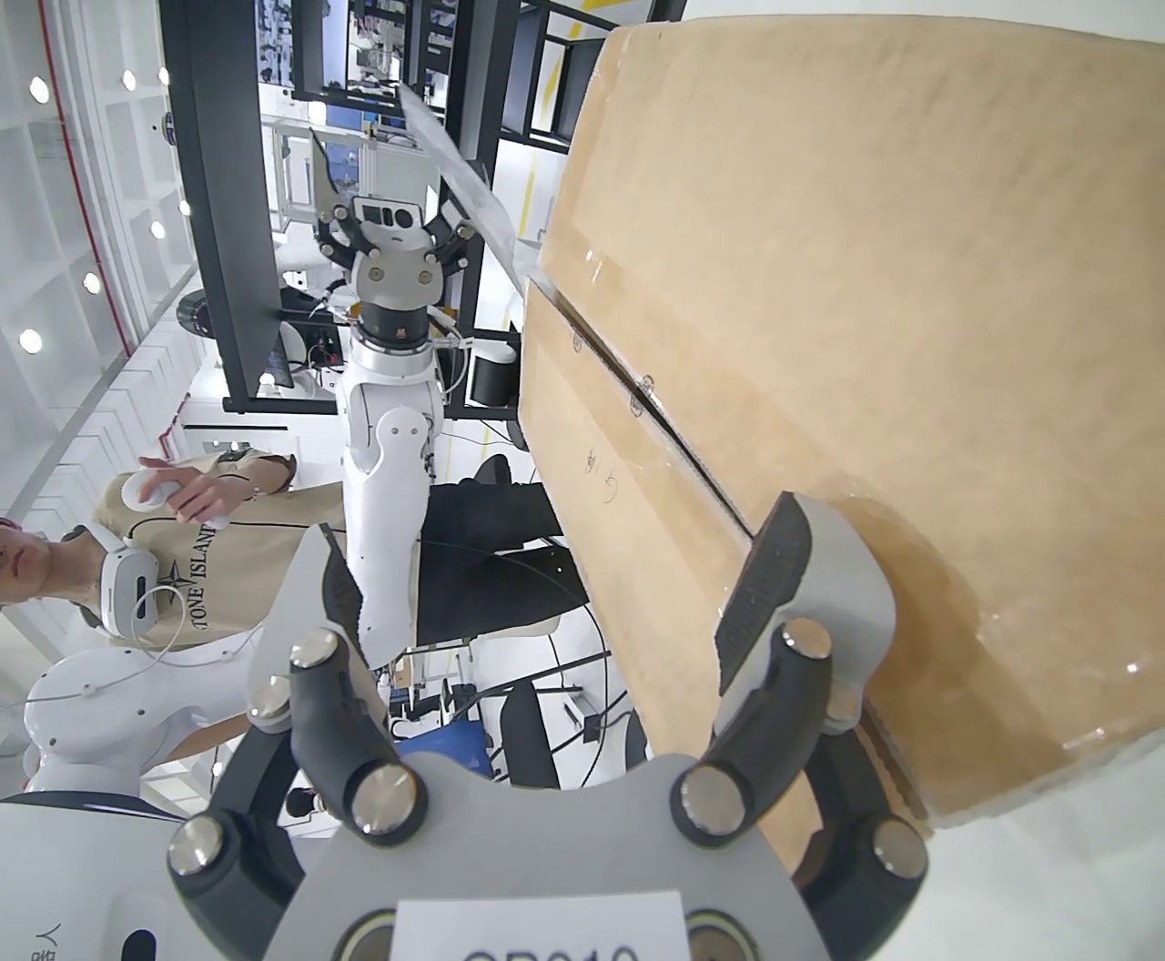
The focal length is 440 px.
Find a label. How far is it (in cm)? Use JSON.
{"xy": [612, 925], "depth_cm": 4.9}
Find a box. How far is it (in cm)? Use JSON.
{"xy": [871, 258], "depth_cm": 9.3}
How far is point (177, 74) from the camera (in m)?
0.400
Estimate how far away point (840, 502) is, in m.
0.099
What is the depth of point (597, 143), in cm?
21.3
